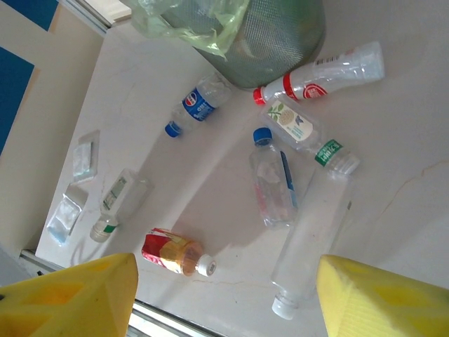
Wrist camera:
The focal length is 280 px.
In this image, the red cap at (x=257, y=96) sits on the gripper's right.
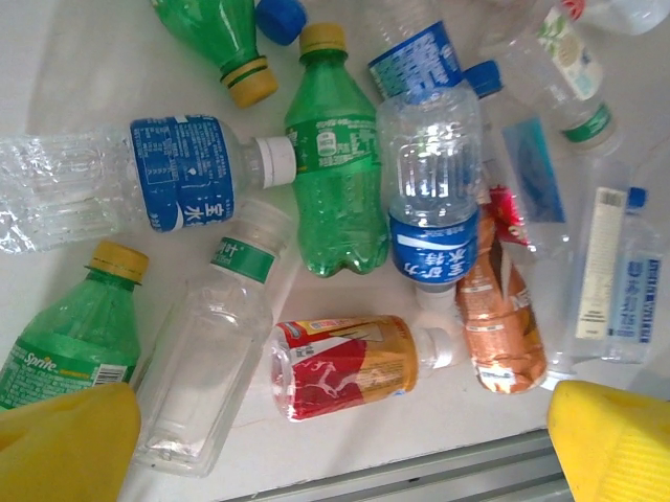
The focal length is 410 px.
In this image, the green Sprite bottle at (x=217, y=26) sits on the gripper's left.
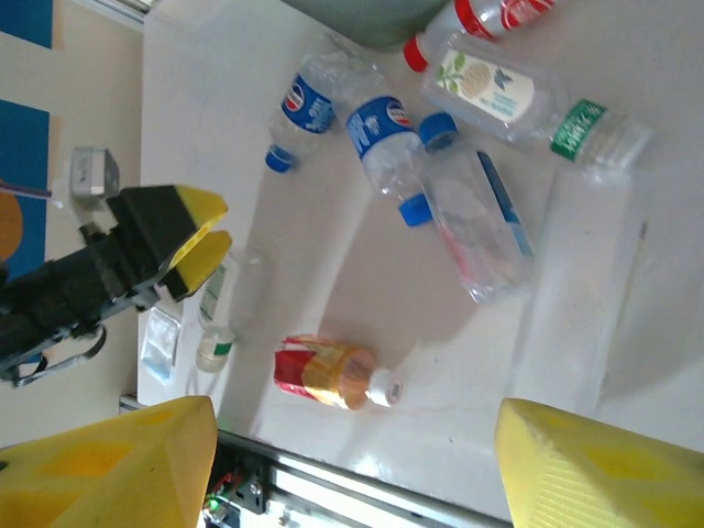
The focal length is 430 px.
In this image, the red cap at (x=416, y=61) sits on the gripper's right.
